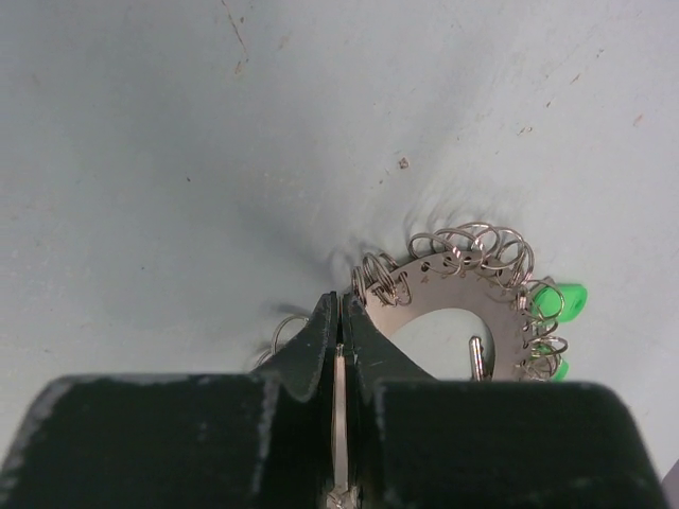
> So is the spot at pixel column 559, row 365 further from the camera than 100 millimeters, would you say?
yep
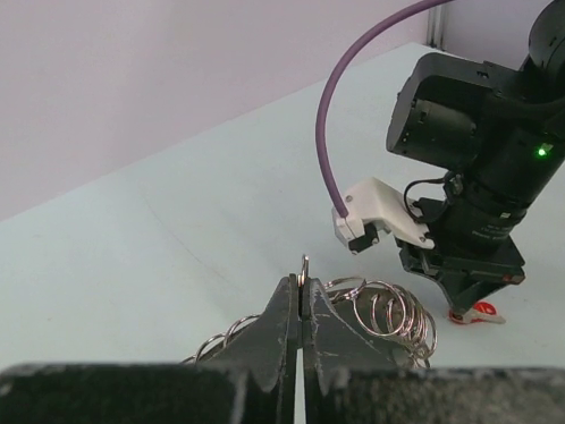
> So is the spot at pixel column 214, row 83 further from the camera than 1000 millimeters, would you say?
nope
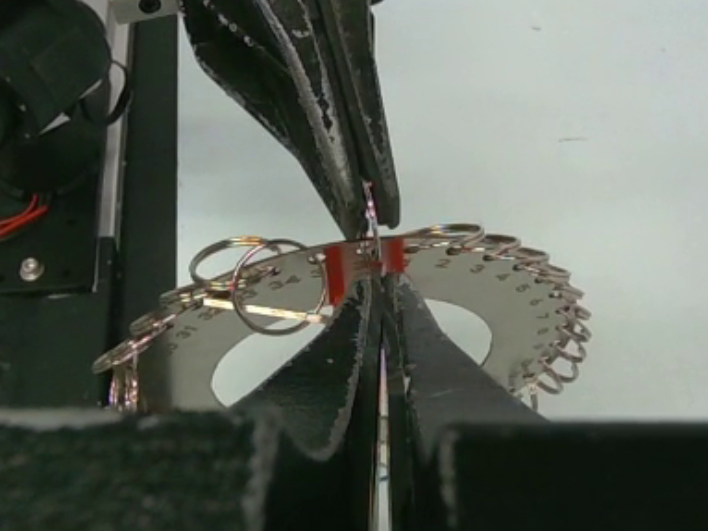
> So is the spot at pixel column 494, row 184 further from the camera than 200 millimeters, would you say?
yep
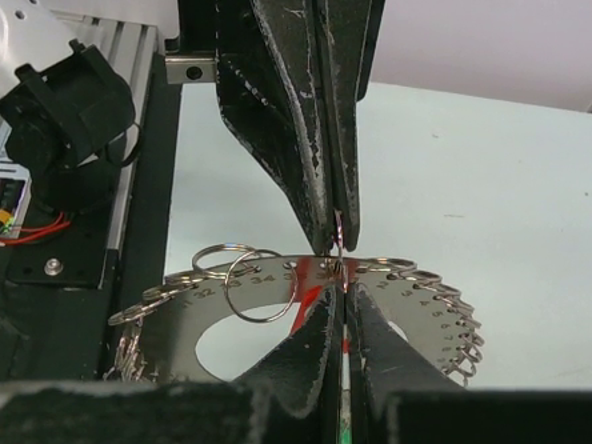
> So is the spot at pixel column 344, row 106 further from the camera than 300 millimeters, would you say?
nope
